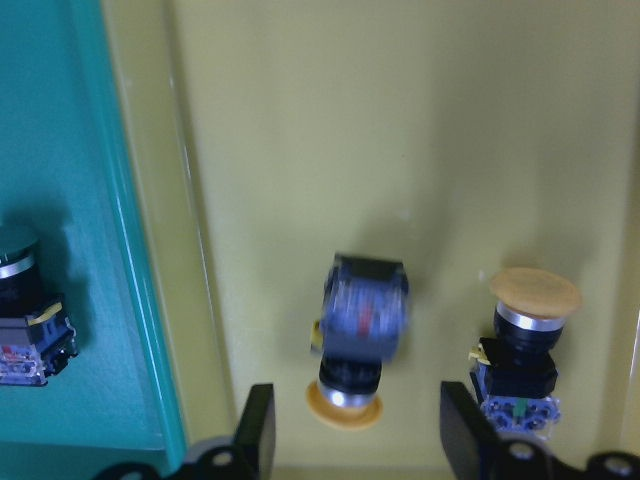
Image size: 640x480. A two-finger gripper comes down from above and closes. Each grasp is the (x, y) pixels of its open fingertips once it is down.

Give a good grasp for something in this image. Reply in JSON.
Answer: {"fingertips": [[300, 320], [411, 340]]}

